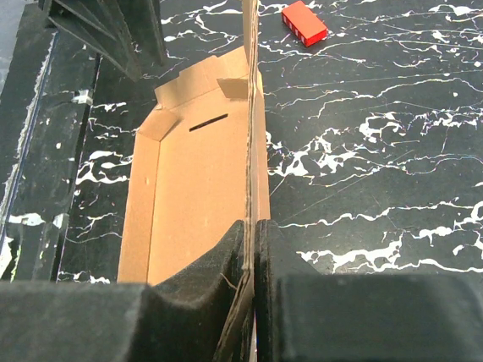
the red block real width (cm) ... 3.3
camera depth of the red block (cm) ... 38.7
